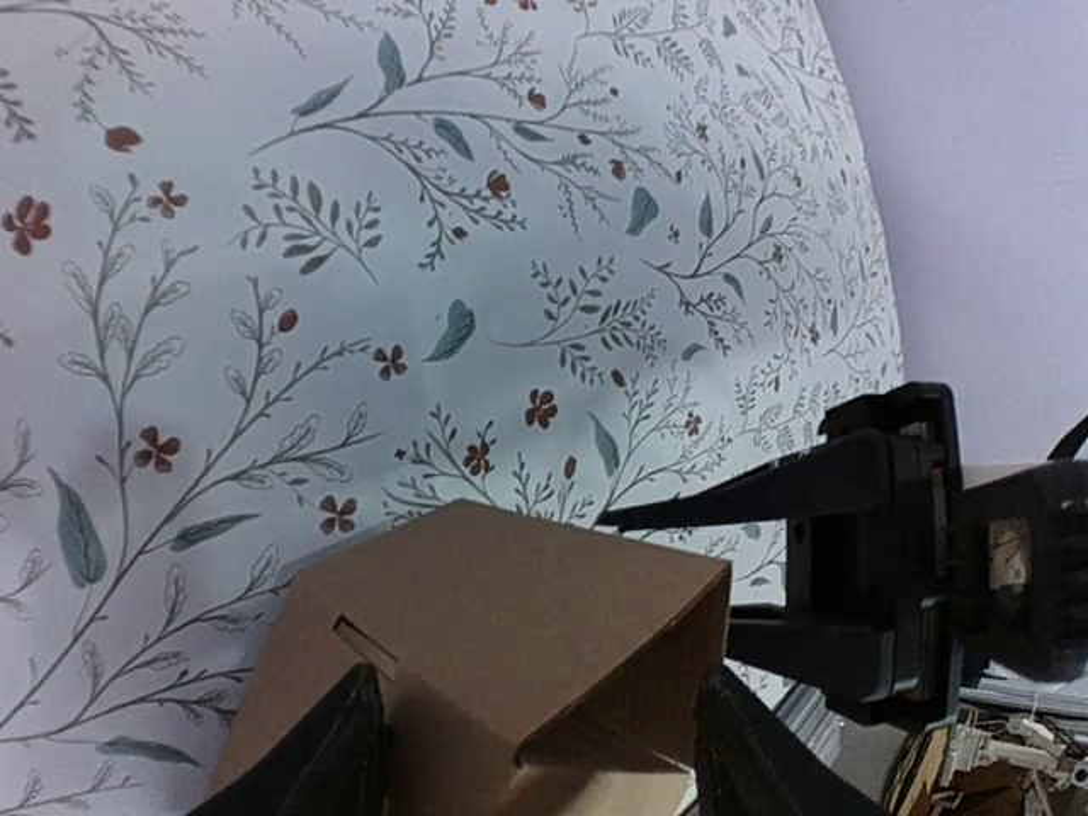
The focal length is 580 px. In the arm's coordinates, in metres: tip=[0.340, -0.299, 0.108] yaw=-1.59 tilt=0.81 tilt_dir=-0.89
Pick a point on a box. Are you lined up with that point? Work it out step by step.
Box: pixel (541, 653)
Where the gripper would land if lowered straight down: (333, 571)
Offset right in the picture ≈ 0.002 m
Offset up in the picture ≈ 0.007 m (as if seen from straight overhead; perspective puts the point's pixel below the landing spot)
Picture right, in the arm's axes = (cos(yaw), sin(yaw)) = (cos(-1.59), sin(-1.59)) = (-0.019, -1.000)
Picture up, in the arm's axes = (-sin(yaw), cos(yaw)) = (1.000, -0.019)
Move = offset right × picture right + offset up × picture up = 0.002 × (-0.019, -1.000) + 0.007 × (1.000, -0.019) = (0.007, -0.002) m
Goal = tip + move = (0.340, -0.299) + (0.007, -0.002) = (0.347, -0.301) m
Distance to move = √(0.007² + (-0.002)²) = 0.007 m
Lined up (within 0.02 m)? 0.007 < 0.02, so yes
